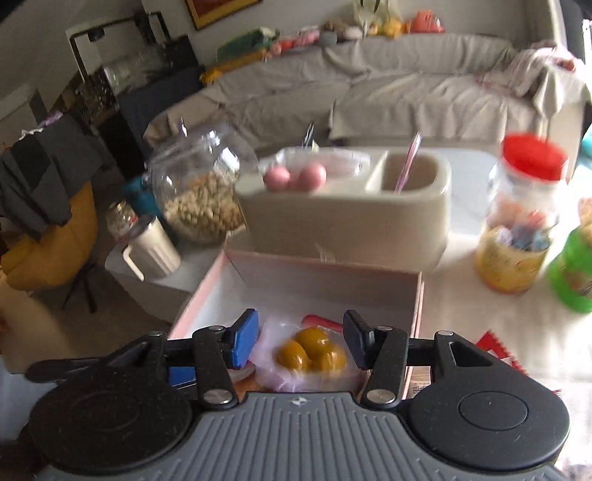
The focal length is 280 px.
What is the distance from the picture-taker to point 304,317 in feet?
0.800

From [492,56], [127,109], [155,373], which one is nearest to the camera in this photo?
[155,373]

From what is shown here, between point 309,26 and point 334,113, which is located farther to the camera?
point 309,26

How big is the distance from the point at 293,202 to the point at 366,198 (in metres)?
0.070

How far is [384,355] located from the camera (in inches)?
3.09

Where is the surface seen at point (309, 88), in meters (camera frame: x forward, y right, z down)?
(1.553, 0.068, -1.043)

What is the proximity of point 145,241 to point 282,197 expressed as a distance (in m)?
0.429

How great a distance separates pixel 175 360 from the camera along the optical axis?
8.7 cm

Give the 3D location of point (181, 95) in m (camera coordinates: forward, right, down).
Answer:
(1.794, -0.935, -1.231)

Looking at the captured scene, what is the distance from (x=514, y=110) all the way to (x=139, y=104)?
7.308ft

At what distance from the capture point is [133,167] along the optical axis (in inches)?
67.76

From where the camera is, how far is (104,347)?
1059mm

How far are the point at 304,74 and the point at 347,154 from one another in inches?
68.11

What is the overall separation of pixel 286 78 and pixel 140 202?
1.553 m

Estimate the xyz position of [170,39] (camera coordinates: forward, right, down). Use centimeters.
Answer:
(177.7, -119.4, -195.9)

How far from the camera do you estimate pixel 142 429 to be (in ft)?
0.127

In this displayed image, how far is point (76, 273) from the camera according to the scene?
126.3cm

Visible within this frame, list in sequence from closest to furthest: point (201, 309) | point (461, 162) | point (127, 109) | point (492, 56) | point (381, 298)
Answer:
point (381, 298) < point (201, 309) < point (461, 162) < point (492, 56) < point (127, 109)

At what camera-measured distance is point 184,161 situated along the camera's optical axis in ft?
1.806

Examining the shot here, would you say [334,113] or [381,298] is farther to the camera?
[334,113]

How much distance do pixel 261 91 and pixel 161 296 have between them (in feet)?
5.625

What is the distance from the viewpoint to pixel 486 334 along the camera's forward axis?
7.83 inches

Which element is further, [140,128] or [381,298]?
[140,128]
